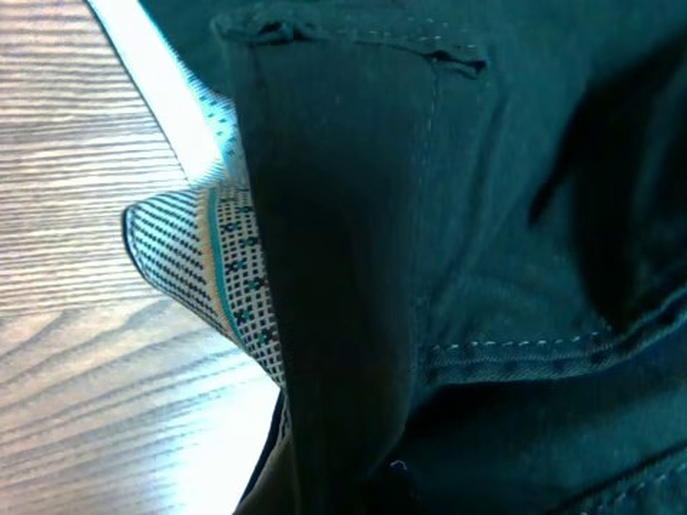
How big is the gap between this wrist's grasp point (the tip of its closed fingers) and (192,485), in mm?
198

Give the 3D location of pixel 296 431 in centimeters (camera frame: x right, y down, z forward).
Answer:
(-0.8, 2.8, 7.5)

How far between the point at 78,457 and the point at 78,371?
0.047 m

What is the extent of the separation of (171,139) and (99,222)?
54 millimetres

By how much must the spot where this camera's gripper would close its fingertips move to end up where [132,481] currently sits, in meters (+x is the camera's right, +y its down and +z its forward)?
(-0.112, 0.086, 0.151)

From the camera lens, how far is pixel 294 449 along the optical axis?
6.9 cm

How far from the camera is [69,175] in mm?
221

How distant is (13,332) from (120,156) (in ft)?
0.336

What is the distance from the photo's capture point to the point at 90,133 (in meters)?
0.220

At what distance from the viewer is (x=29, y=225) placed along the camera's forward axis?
0.727ft

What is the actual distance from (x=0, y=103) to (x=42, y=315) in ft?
0.333

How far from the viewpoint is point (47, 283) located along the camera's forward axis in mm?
226

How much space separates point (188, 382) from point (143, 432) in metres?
0.036

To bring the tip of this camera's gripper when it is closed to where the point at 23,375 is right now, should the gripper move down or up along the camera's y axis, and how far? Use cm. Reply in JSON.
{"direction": "down", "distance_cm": 2.5}

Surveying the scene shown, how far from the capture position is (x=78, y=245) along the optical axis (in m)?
0.226

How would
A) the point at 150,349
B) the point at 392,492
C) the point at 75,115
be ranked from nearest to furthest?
the point at 392,492 → the point at 75,115 → the point at 150,349

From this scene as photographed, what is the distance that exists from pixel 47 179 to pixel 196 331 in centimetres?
10.2

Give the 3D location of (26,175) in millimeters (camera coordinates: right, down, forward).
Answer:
(-150, -39, 218)

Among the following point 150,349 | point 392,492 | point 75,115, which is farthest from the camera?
point 150,349

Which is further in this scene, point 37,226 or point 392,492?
point 37,226

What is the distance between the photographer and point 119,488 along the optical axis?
0.246 m

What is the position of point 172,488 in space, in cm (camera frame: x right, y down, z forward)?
(-9.3, 12.6, 25.0)

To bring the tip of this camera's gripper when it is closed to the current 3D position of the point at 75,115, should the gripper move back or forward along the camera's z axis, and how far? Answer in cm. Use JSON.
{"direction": "forward", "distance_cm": 12.3}

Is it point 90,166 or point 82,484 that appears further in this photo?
point 82,484

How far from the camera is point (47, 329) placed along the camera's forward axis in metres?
0.229

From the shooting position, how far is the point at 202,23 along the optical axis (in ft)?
0.713
